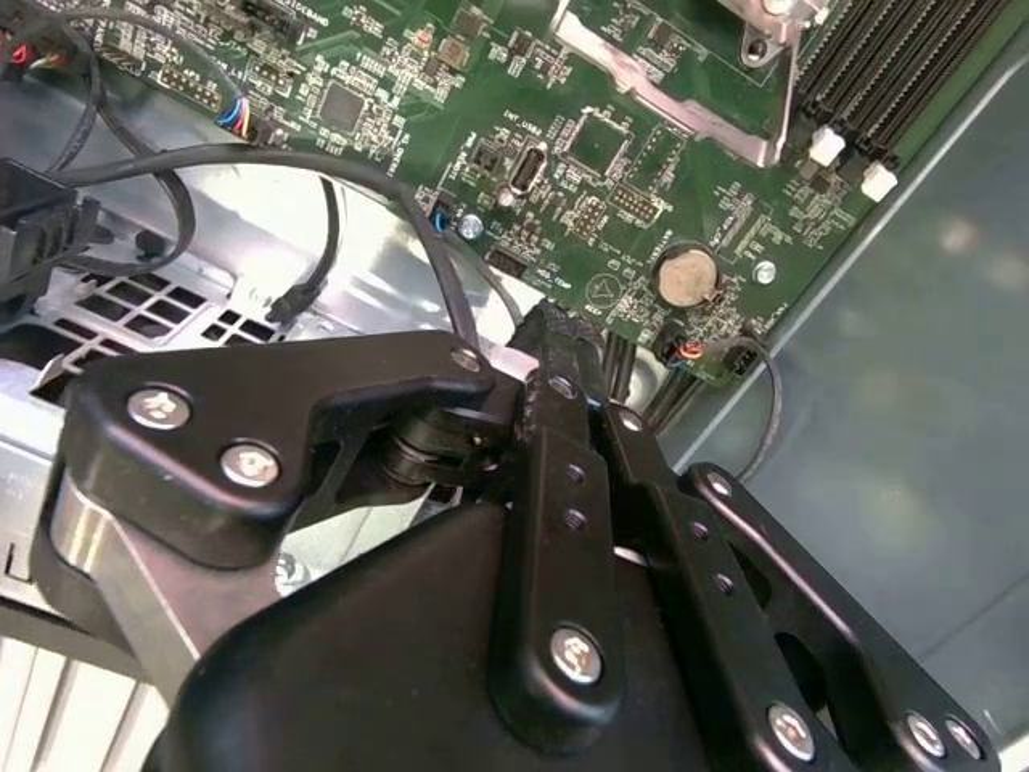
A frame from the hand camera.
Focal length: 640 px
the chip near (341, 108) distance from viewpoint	19 centimeters
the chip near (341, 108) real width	1 centimeter
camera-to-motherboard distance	20 centimeters
